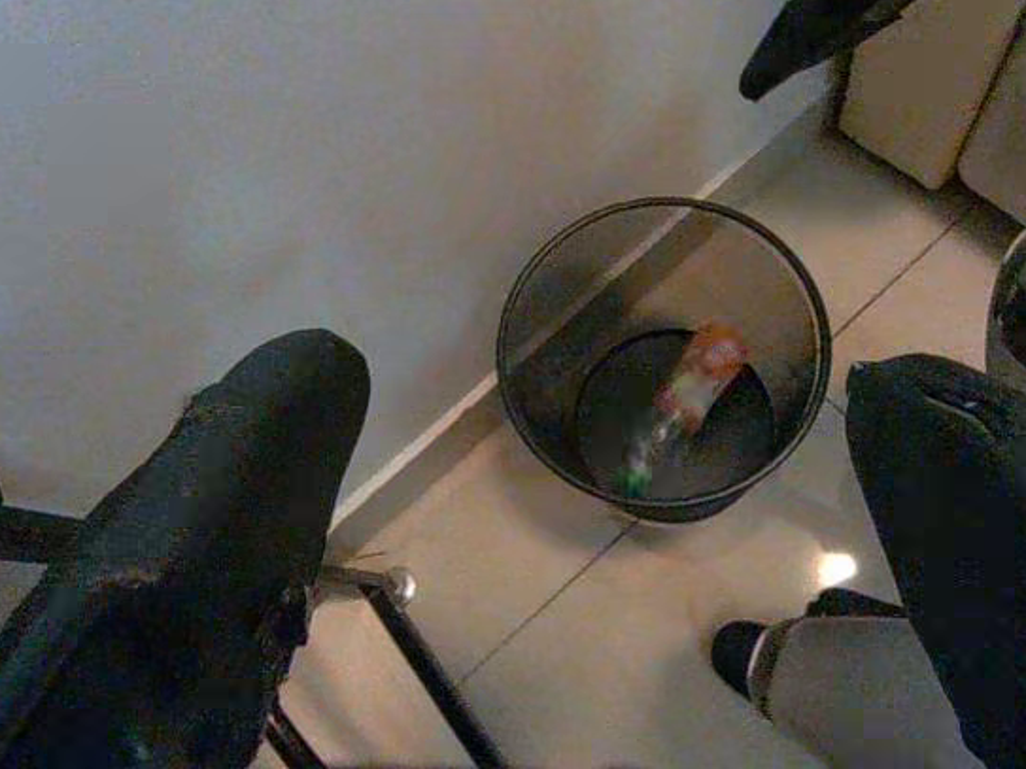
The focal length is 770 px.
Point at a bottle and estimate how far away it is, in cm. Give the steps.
Pixel: (713, 358)
Edges: (655, 396), (700, 425)
Apparent size = sqrt((700 - 655)**2 + (425 - 396)**2) = 54 px
Actual size ~ 5.2 cm
Depth = focal length * actual size / apparent size = 770 * 5.2 / 54 = 74.1 cm
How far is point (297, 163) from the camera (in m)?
0.442
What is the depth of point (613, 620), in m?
0.750
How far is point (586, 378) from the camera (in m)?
0.821
